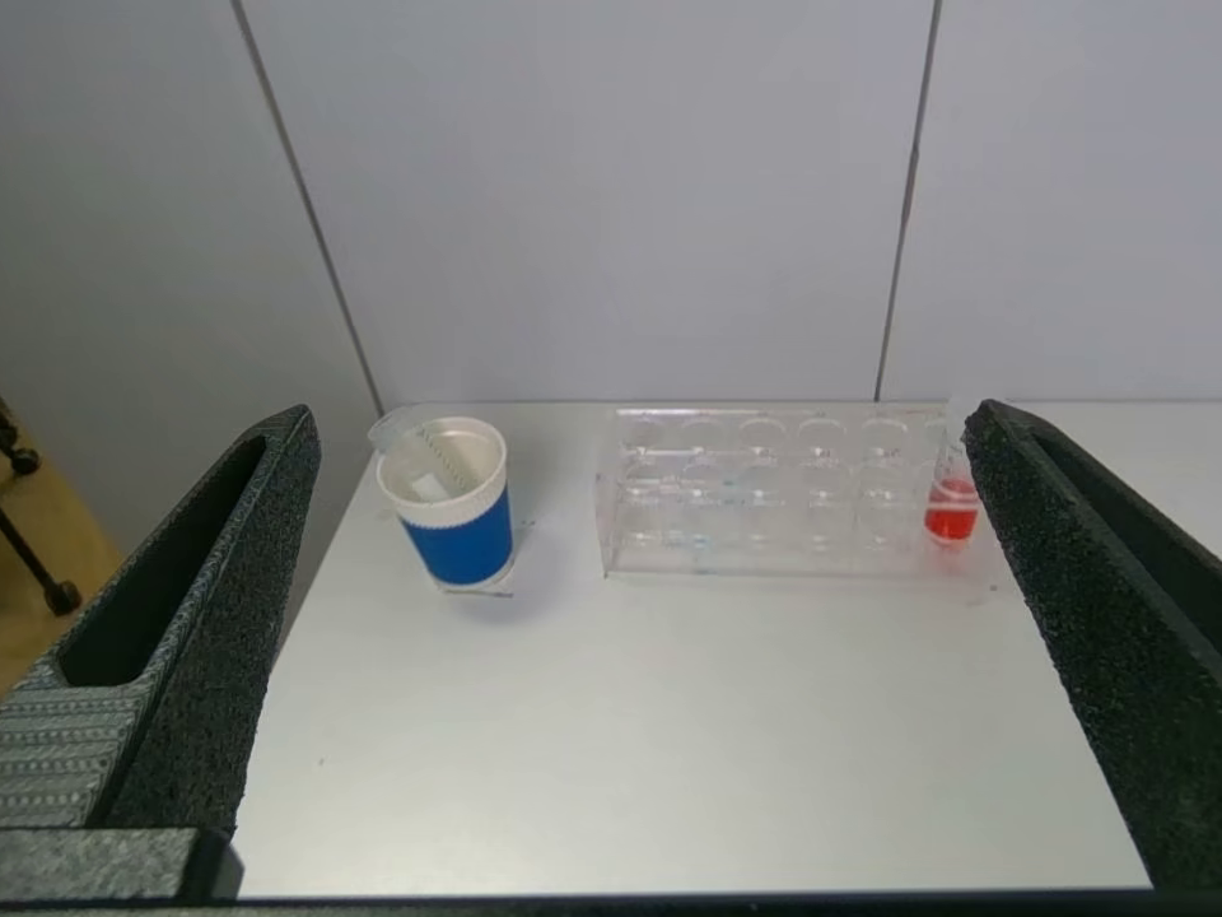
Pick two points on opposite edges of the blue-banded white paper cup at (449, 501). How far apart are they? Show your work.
Physical span ≈ 6.8 cm
Endpoints: (393, 506), (506, 498)
Span in the image = √((506 − 393)² + (506 − 498)²) = 113 px
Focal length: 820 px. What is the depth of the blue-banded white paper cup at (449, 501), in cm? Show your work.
Distance from the camera = focal length × physical span ÷ span in the image = 820 × 6.8 ÷ 113 = 49.3 cm
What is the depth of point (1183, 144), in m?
0.483
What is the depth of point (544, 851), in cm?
41.9
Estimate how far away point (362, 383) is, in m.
0.727
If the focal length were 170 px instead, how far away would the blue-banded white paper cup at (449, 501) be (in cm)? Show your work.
Distance from the camera = focal length × physical span ÷ span in the image = 170 × 6.8 ÷ 113 = 10.2 cm
